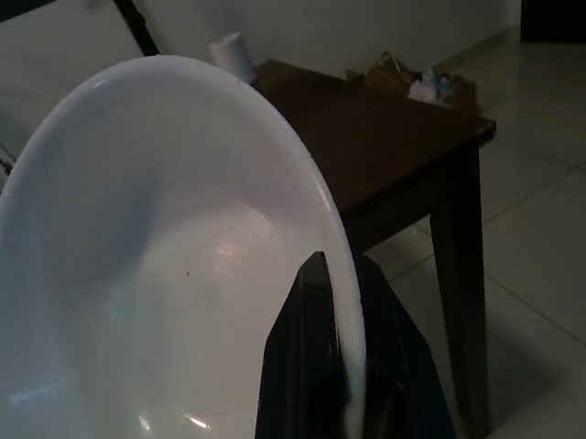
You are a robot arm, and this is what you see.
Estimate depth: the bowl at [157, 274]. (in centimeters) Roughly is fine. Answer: 14
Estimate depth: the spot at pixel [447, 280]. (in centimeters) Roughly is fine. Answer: 49
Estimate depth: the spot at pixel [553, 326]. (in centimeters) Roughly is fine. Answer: 85
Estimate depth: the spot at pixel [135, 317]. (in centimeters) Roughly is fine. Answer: 14
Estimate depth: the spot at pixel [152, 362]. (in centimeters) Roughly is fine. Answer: 13
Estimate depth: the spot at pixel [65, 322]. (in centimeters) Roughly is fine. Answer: 14
